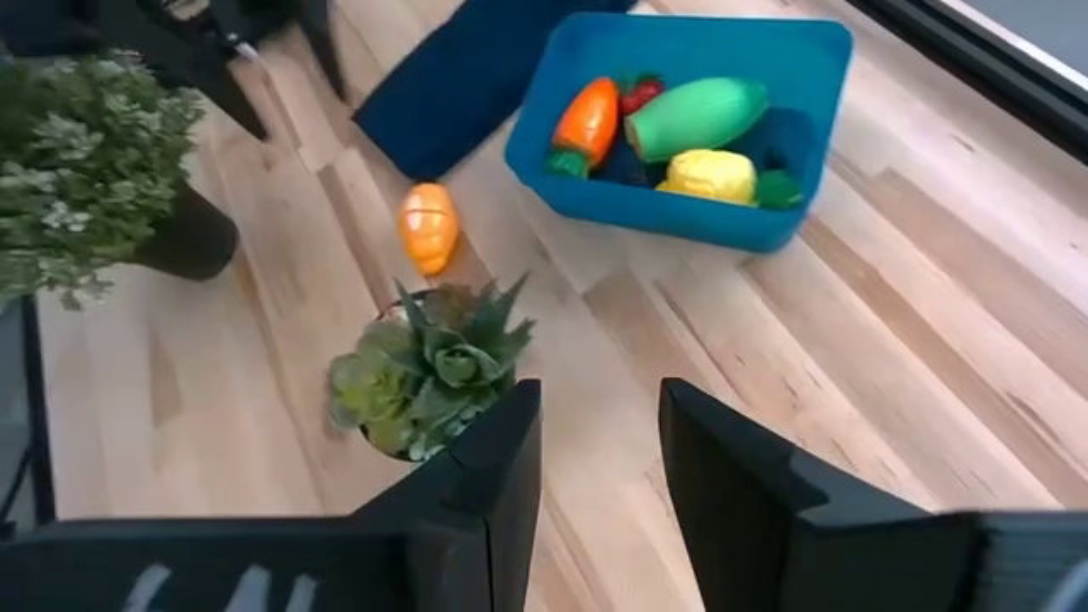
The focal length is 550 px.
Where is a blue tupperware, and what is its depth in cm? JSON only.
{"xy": [779, 51], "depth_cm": 33.7}
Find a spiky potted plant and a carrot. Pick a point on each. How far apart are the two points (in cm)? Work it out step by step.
Spiky potted plant: at (425, 373), depth ~ 29.0 cm
Carrot: at (580, 141), depth ~ 37.3 cm
Difference across the image ~ 16.9 cm
Depth difference = 37.3 - 29.0 = 8.3 cm
Straight-line distance = sqrt(difference across the image**2 + depth difference**2) = sqrt(16.9**2 + 8.3**2) = 18.8 cm
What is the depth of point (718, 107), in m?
0.344
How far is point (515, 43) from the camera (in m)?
0.461
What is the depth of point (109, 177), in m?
0.347
